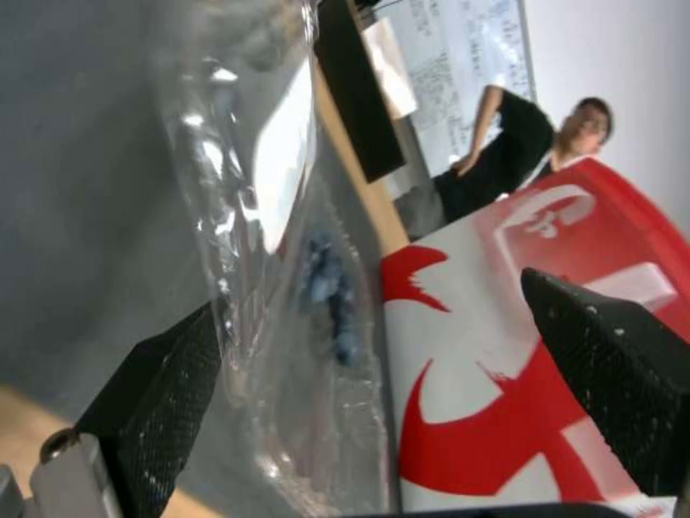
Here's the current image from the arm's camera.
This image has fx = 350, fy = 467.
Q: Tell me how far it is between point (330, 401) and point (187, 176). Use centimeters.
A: 15.3 centimeters
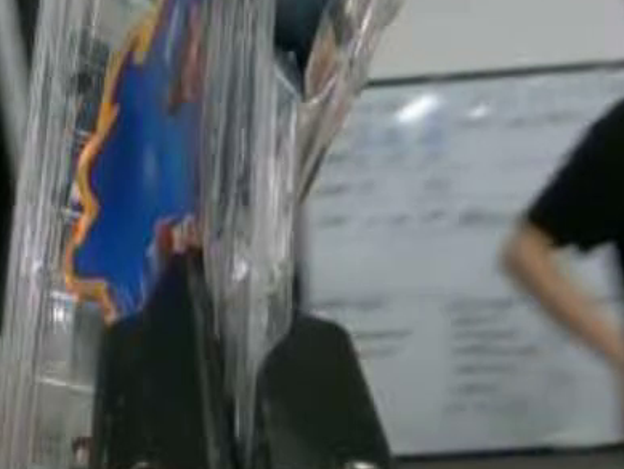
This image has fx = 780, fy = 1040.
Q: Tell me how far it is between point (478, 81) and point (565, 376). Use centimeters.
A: 69.2 centimeters
